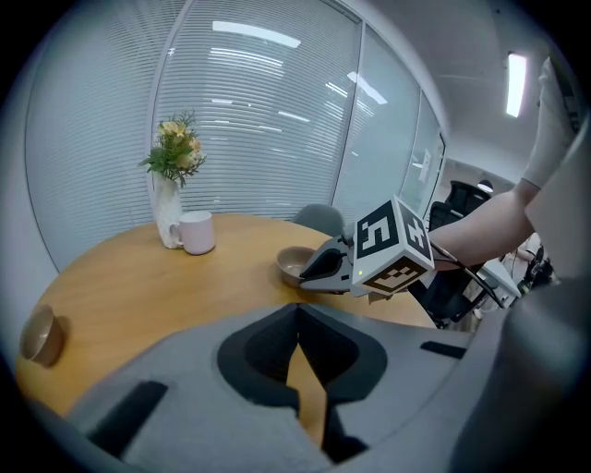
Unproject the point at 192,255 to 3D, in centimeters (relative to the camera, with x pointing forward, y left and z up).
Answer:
(31.1, 26.5, -5.2)

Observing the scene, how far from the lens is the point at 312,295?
27.2 centimetres

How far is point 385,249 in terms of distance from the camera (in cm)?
10.8

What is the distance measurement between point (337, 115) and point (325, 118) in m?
0.10

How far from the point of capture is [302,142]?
0.69 meters

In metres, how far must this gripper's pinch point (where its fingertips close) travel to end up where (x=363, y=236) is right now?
0.09

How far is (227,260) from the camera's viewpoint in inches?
12.66

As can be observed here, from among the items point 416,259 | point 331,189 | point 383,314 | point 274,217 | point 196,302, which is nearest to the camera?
point 416,259

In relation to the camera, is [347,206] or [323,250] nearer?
[323,250]

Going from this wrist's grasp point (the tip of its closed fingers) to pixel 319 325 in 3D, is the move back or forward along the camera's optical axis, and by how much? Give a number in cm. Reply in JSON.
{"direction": "back", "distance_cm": 3.4}

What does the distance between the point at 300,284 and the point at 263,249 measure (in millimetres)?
186

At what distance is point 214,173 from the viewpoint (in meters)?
0.58

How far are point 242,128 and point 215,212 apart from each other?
1.443 ft

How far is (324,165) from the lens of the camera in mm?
827

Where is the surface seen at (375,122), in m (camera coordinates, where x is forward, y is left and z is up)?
(0.818, -0.626, 0.883)

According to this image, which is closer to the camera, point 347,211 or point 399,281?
point 399,281

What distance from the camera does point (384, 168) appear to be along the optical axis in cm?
110.1

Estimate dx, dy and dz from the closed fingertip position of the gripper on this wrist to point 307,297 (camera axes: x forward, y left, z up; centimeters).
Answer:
(15.4, -1.6, -7.2)

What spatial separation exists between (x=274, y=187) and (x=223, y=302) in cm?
66.4

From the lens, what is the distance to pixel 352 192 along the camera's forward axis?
1045 mm

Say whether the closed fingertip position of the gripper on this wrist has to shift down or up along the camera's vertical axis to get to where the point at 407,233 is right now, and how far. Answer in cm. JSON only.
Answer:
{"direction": "up", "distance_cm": 5.5}

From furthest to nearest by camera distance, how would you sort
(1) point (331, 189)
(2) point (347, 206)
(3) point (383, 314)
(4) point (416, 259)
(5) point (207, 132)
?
(2) point (347, 206)
(1) point (331, 189)
(5) point (207, 132)
(3) point (383, 314)
(4) point (416, 259)

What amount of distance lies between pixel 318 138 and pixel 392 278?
864 millimetres

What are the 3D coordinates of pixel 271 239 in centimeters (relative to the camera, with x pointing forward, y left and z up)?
(45.4, 7.9, -1.5)

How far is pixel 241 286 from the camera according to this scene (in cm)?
26.0

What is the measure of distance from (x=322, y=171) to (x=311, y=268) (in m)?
0.78

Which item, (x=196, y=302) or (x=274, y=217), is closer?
(x=196, y=302)
